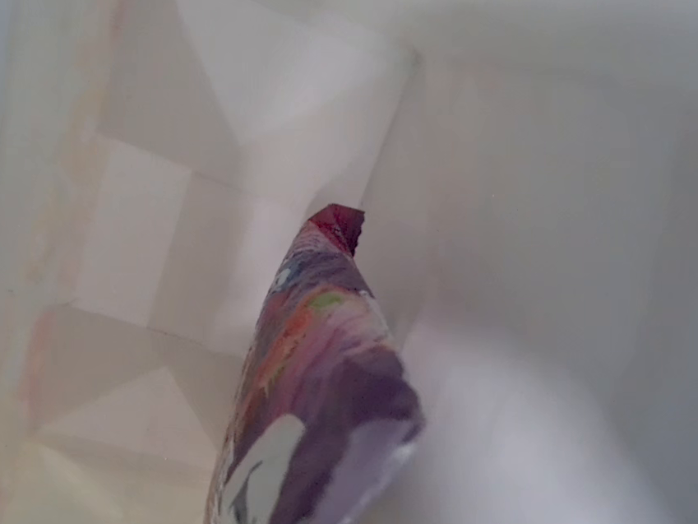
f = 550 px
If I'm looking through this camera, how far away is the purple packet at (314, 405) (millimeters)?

Around 89 mm.

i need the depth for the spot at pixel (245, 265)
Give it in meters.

Around 0.278 m.

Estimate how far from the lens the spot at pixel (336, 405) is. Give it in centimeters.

Around 8.7 cm.

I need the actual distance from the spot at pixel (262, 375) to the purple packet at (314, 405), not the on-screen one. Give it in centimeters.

Around 2.1 cm.

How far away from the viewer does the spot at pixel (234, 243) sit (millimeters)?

Around 283 mm.

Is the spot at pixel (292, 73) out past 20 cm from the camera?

Yes.

